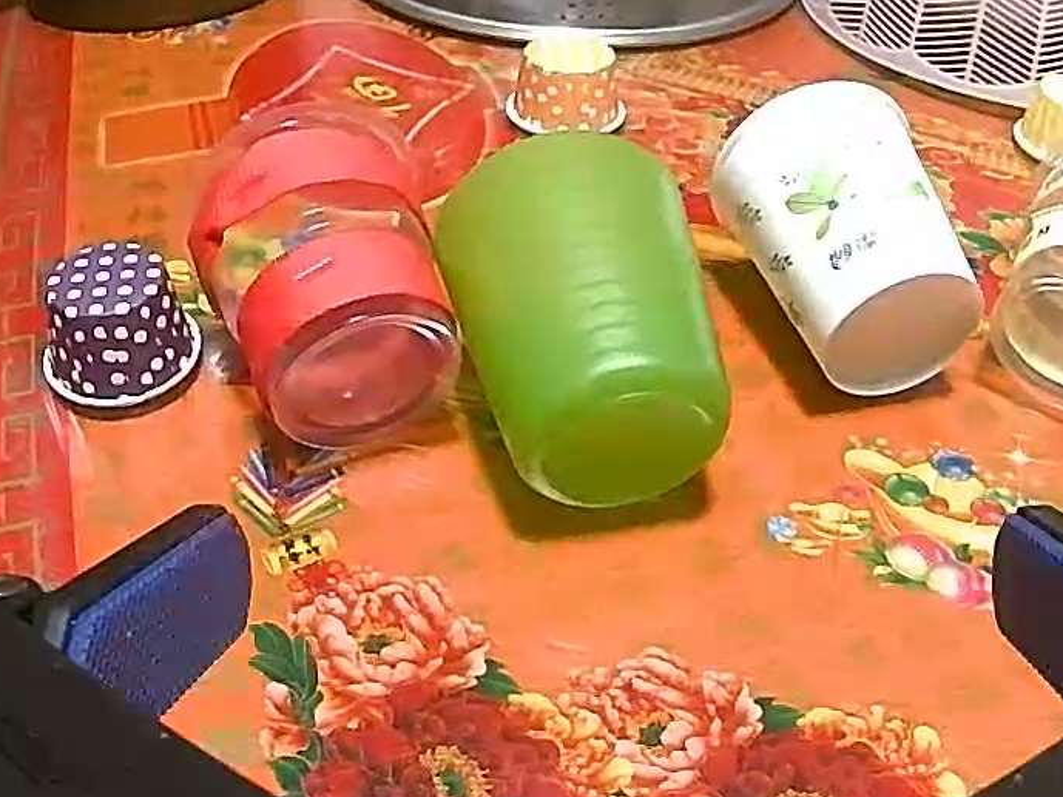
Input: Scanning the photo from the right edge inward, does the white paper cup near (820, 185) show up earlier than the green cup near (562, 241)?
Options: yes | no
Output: yes
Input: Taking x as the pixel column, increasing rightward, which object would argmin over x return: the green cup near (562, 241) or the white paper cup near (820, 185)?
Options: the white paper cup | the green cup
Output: the green cup
